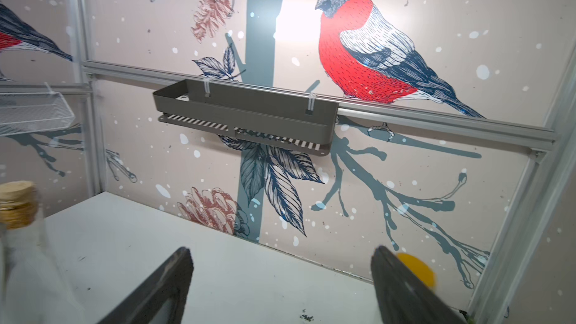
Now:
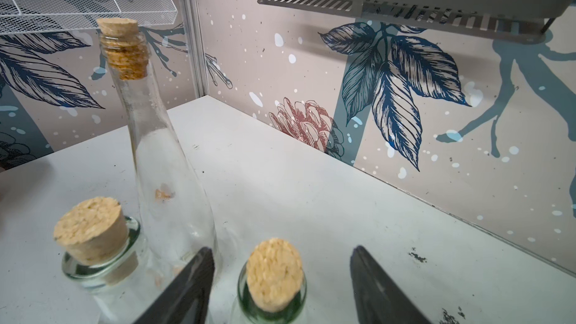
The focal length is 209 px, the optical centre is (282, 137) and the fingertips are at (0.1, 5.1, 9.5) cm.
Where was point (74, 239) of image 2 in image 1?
out of view
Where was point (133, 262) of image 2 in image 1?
out of view
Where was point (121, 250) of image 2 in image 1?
out of view
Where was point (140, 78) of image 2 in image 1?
[26, 225]
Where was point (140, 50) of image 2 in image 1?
[31, 204]
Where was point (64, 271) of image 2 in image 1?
out of view
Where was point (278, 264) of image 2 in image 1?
out of view
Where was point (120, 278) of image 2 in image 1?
out of view
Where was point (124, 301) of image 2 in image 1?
out of view
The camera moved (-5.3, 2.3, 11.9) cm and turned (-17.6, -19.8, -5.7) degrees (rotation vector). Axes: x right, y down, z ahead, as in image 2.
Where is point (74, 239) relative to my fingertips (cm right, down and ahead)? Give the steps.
Match in image 1: out of view, so can't triangulate
Depth ~ 8.1 cm
Right of the camera ~ -8.1 cm
Down from the camera ~ 3.7 cm
From the fingertips = (right, down, depth) - fingertips = (-8.1, 3.7, 8.1) - (0.1, 5.1, 9.5) = (-8.2, -1.4, -1.4) cm
Would closing now pinch that exact spot? no
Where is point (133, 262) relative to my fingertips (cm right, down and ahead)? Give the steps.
Match in image 1: out of view, so can't triangulate
Depth ~ 10.2 cm
Right of the camera ~ -7.3 cm
Down from the camera ~ 5.7 cm
From the fingertips = (right, down, depth) - fingertips = (-7.3, 5.7, 10.2) - (0.1, 5.1, 9.5) = (-7.4, 0.6, 0.7) cm
Would closing now pinch that exact spot? no
